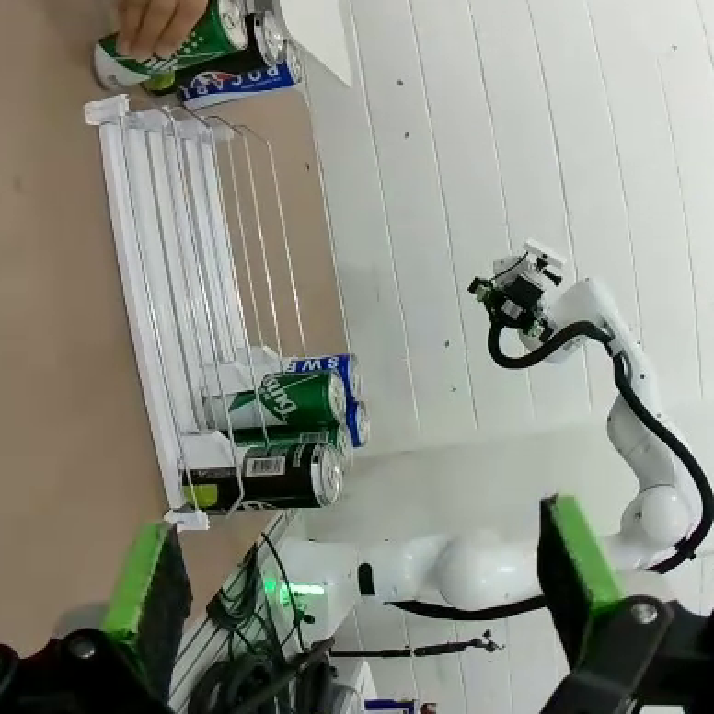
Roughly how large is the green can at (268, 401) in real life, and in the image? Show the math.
Physical span ≈ 13.8 cm
Edge pixels: (207, 401), (345, 401)
Apparent span = 345 - 207 = 138 px
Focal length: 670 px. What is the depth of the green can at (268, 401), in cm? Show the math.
Distance = focal length × physical span / apparent span = 670 × 13.8 / 138 = 67.0 cm
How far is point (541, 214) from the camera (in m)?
2.004
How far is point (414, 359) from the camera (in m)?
2.129
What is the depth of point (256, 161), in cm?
88.7
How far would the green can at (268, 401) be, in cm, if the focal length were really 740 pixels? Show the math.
Distance = focal length × physical span / apparent span = 740 × 13.8 / 138 = 74.0 cm
